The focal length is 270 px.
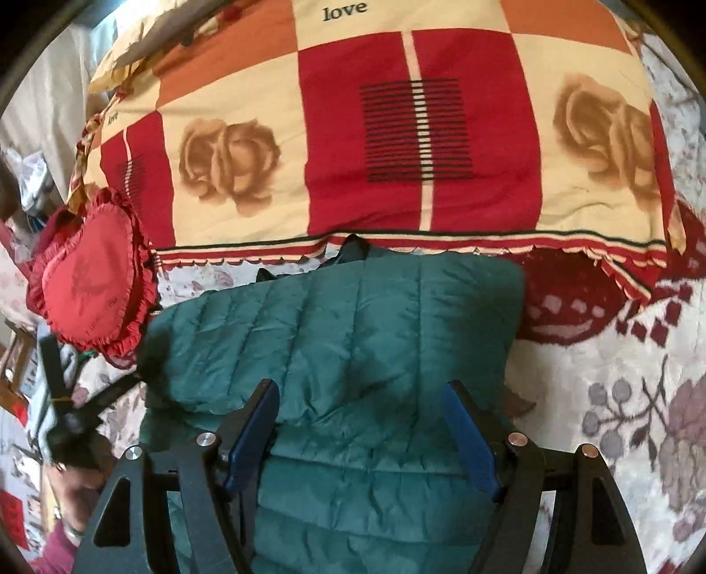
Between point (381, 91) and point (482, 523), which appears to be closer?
point (482, 523)

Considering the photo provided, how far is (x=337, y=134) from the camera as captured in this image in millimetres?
267

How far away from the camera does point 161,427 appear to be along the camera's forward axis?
0.25 metres

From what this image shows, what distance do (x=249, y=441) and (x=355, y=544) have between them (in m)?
0.13

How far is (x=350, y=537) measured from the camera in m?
0.14

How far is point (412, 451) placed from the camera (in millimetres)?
167

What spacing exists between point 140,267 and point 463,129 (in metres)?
0.60

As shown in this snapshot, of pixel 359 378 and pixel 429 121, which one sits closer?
pixel 359 378

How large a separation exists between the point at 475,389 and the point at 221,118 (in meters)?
0.43

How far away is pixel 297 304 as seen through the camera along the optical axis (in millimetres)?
240

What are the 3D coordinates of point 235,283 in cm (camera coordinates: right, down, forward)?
(-19.0, -4.5, 39.9)

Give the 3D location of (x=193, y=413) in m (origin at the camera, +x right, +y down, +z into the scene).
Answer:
(-0.176, 0.110, 0.244)

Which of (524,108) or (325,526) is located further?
(524,108)

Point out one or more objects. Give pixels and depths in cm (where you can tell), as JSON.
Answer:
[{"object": "dark green quilted puffer jacket", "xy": [353, 336], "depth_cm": 20.5}, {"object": "floral bedspread", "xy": [618, 398]}]

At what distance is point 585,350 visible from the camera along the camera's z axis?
0.19 meters

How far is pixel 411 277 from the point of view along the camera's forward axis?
0.726 feet

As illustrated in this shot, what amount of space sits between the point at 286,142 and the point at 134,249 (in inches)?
15.67

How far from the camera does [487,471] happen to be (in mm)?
64
